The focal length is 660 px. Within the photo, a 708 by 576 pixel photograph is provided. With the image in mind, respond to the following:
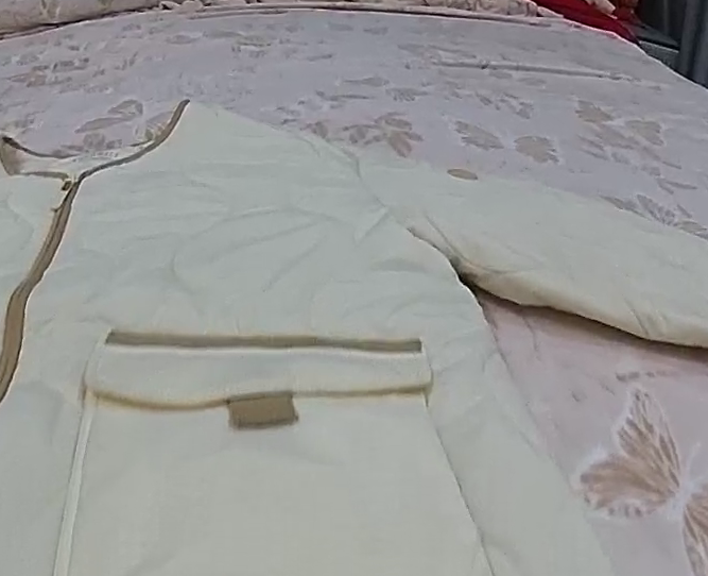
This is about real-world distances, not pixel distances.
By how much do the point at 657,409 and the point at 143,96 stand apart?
680 mm

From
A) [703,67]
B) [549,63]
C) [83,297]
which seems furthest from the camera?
[703,67]

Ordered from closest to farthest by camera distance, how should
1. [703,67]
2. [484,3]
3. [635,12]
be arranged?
[484,3]
[703,67]
[635,12]

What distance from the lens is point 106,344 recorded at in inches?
12.64

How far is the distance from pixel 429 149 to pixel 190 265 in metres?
0.334

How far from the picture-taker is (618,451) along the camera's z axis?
312mm

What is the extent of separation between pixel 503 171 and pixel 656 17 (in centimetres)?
194.8

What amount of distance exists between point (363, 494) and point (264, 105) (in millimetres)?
586

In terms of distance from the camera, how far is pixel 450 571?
8.50 inches

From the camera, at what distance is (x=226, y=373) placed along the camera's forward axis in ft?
0.974

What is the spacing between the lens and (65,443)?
0.850ft

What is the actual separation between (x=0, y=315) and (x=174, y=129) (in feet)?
0.887

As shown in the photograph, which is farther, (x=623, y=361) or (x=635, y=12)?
(x=635, y=12)

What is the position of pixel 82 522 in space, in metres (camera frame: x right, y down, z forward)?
(-0.102, 0.085, 0.221)

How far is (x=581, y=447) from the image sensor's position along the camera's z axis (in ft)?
1.023

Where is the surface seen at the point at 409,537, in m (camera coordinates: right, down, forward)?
(0.021, 0.089, 0.226)

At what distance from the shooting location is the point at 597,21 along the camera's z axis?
1.548 metres

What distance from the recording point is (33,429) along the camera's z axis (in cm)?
26.6

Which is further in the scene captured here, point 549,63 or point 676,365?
point 549,63

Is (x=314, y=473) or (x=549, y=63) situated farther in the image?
(x=549, y=63)

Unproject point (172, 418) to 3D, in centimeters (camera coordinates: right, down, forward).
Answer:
(-7.7, 5.4, 27.0)

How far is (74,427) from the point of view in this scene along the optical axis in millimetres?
268

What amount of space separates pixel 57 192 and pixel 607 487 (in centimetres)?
44.7
